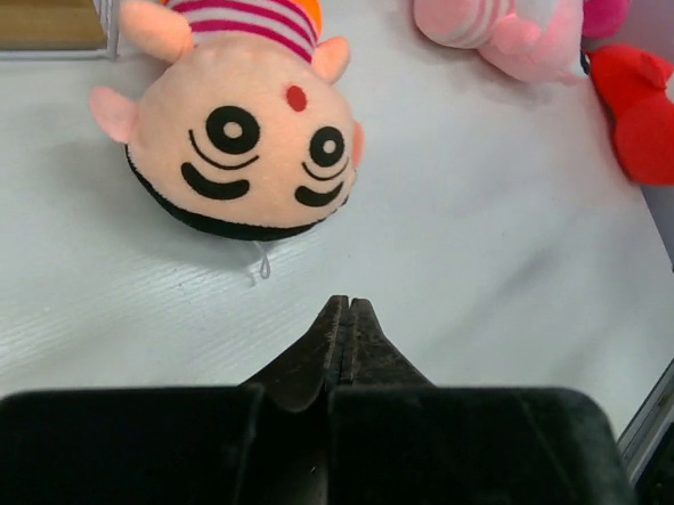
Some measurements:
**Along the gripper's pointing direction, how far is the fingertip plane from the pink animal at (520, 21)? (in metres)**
roughly 0.308 m

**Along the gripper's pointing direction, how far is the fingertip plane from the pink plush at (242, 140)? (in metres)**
roughly 0.080 m

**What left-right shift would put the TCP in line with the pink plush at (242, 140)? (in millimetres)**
left: 49 mm

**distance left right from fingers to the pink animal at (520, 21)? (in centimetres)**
right: 13.6 cm

